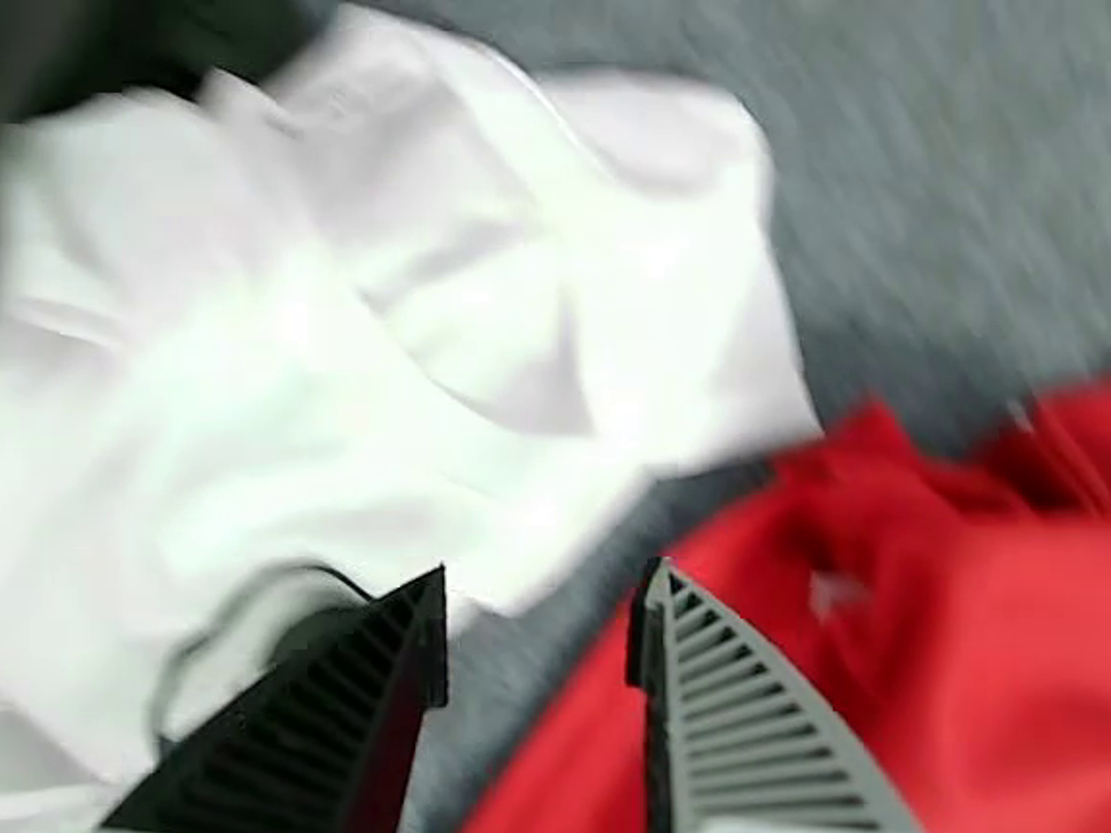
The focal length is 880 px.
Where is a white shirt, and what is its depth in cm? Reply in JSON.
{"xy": [358, 346], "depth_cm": 20.5}
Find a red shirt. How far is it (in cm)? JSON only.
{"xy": [957, 638], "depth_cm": 17.7}
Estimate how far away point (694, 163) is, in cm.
21.8
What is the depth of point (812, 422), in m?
0.22
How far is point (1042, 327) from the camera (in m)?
0.23
